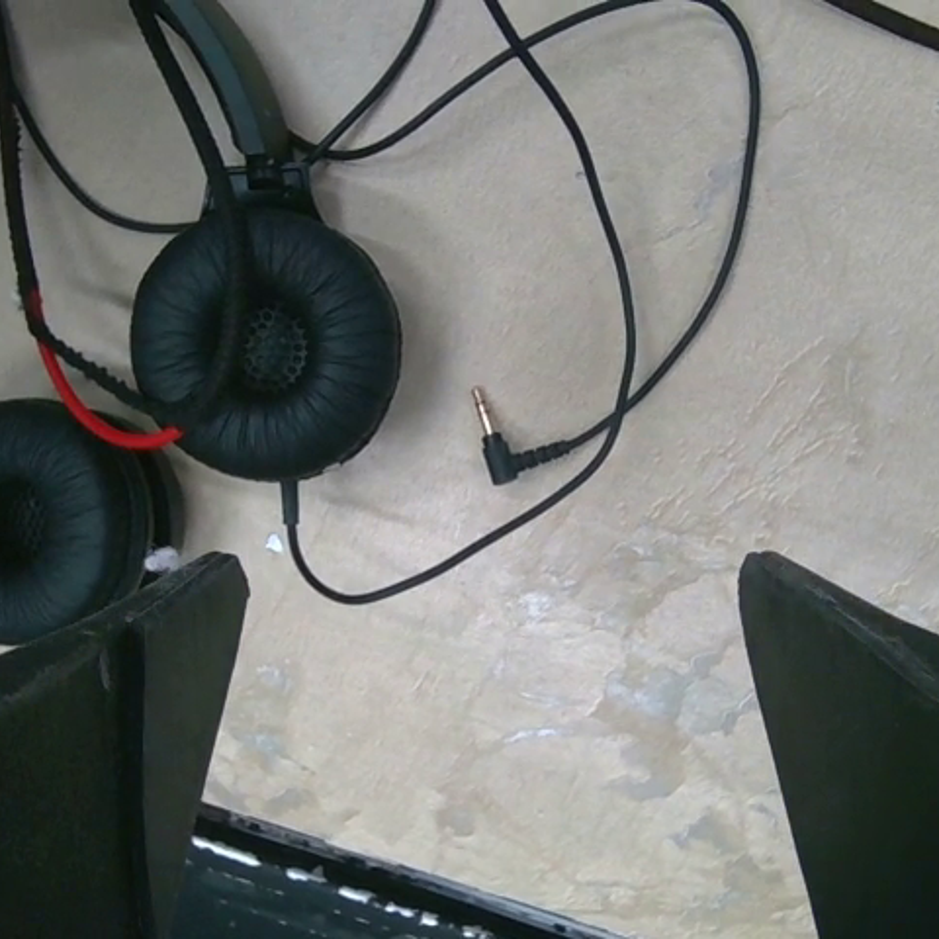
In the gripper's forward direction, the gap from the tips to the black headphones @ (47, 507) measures 5 cm.
